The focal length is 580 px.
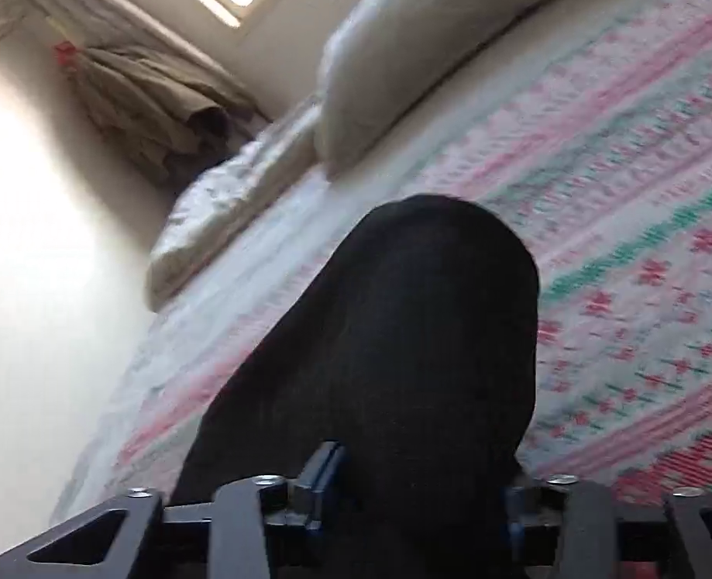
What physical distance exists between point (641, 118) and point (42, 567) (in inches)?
14.02

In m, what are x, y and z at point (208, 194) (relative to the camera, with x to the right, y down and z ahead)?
(-0.397, -0.254, 1.505)

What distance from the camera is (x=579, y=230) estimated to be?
0.938 ft

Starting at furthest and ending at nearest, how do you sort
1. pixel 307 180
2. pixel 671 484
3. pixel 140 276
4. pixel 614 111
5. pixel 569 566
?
pixel 140 276, pixel 307 180, pixel 614 111, pixel 671 484, pixel 569 566

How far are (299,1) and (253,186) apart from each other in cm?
139.5

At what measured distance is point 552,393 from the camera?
0.737 feet

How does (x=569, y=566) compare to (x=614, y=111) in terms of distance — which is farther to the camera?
(x=614, y=111)

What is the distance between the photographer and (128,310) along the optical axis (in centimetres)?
197.9

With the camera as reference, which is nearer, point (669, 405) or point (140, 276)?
point (669, 405)

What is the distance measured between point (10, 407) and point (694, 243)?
1.80 meters

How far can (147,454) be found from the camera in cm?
65.7

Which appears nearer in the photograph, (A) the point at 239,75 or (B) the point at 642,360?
(B) the point at 642,360

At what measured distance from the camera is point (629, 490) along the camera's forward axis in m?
0.16

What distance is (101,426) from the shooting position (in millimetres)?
1030

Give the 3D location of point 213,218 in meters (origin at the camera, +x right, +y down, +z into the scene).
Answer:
(-0.318, -0.159, 1.255)

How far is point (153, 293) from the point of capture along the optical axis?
1373mm

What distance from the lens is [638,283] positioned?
225 mm

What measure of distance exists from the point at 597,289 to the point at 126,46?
248.3cm

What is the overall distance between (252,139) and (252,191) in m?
1.27

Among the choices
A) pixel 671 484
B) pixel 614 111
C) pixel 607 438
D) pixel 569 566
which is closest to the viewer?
pixel 569 566

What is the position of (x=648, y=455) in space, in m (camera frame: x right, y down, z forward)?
(0.096, 0.054, 0.167)

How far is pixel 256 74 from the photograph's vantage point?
2377 millimetres

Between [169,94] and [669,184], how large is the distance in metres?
2.21
